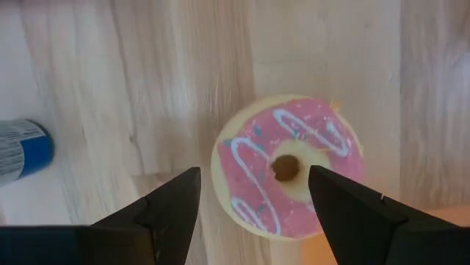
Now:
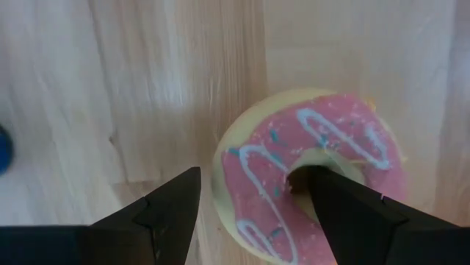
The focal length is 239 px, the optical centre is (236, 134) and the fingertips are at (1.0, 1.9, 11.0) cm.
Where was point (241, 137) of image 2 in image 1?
[232, 132]
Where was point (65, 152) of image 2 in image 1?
[95, 150]
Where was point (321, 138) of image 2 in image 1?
[293, 132]
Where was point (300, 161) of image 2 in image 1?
[279, 150]
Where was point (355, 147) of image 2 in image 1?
[320, 138]
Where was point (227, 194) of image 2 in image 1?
[223, 177]
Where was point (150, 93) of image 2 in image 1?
[163, 99]
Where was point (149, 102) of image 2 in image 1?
[162, 107]
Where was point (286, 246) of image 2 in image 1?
[270, 220]
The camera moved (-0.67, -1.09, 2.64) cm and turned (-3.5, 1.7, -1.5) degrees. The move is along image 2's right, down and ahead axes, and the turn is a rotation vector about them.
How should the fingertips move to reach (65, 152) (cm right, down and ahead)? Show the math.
Match in image 1: (95, 150)
Lens distortion: small
Corrected for the turn = (95, 150) rotated by (3.5, -1.7, 1.5) degrees = (85, 132)
Parallax in x = 85 − 65 = 20 px
Pixels from centre = 85 − 236 = -151 px
Depth = (focal length × move right − pixels from centre × move ahead) / parallax = (239 × (-0.67) − (-151) × 2.64) / 20 = (-160.13 − (-398.64)) / 20 = 238.51 / 20 = 11.9 cm
Right of the camera = (x − centre x) × depth / focal length = (65 − 236) × 11.9 / 239 = -8.5 cm
Down from the camera = (y − centre y) × depth / focal length = (152 − 134) × 11.9 / 239 = 0.9 cm
Offset = (right, down, depth) − fingertips = (-8.5, 0.9, 11.9) − (1.0, 1.9, 11.0) = (-9.5, -1.0, 0.9) cm
Between the fingers? no
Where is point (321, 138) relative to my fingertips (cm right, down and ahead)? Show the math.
Match in image 1: (293, 132)
Lens distortion: small
Corrected for the turn = (293, 132) rotated by (3.5, -1.7, 1.5) degrees = (286, 119)
Parallax in x = 286 − 321 = -35 px
Pixels from centre = 286 − 236 = 50 px
Depth = (focal length × move right − pixels from centre × move ahead) / parallax = (239 × (-0.67) − 50 × 2.64) / (-35) = (-160.13 − 132) / (-35) = -292.13 / (-35) = 8.3 cm
Right of the camera = (x − centre x) × depth / focal length = (321 − 236) × 8.3 / 239 = 3.0 cm
Down from the camera = (y − centre y) × depth / focal length = (138 − 134) × 8.3 / 239 = 0.1 cm
Offset = (right, down, depth) − fingertips = (3.0, 0.1, 8.3) − (1.0, 1.9, 11.0) = (2.0, -1.8, -2.7) cm
Between the fingers? no
